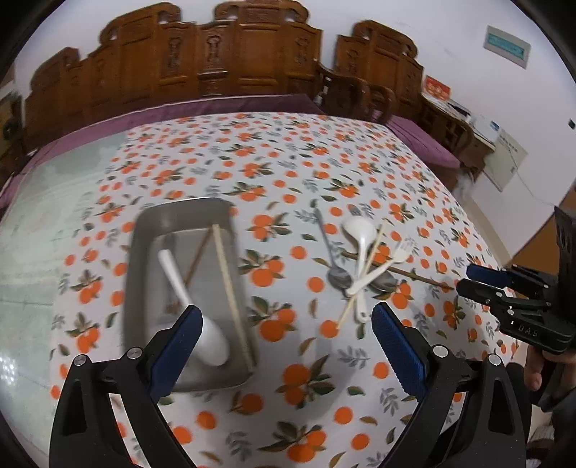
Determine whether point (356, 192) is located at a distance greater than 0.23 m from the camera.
Yes
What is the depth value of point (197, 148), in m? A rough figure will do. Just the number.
0.41
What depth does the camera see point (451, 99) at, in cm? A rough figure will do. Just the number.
111
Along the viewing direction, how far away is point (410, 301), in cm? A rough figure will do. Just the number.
26
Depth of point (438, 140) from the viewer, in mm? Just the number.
1077
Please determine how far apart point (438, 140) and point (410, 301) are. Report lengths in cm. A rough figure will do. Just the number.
138
